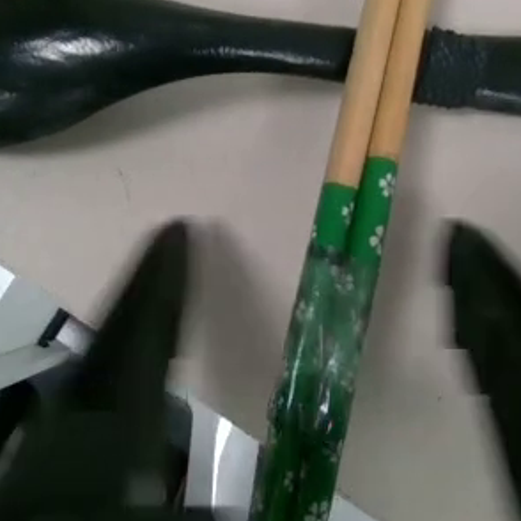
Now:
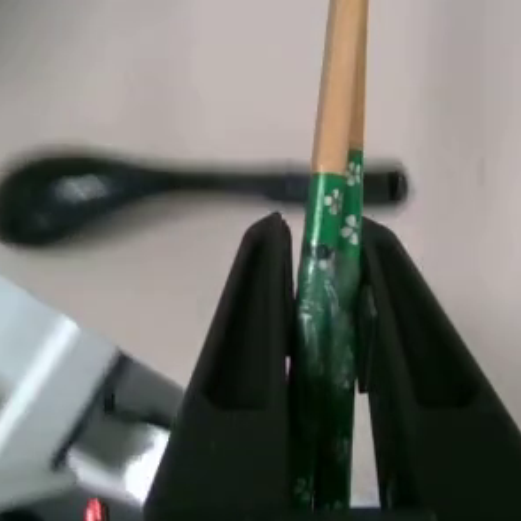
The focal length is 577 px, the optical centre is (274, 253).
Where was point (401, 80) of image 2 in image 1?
out of view
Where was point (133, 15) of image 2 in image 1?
out of view
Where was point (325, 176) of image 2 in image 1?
moved
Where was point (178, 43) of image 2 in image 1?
out of view
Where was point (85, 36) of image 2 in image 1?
out of view
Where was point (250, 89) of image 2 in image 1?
out of view
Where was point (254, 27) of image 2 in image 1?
out of view
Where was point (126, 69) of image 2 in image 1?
out of view
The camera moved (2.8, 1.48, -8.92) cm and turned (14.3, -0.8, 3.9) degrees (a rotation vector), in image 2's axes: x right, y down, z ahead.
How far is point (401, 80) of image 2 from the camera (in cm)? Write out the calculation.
Match in image 1: out of view, so can't triangulate
Depth ≈ 24.3 cm
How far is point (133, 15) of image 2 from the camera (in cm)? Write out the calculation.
Match in image 1: out of view, so can't triangulate
Depth ≈ 25.6 cm
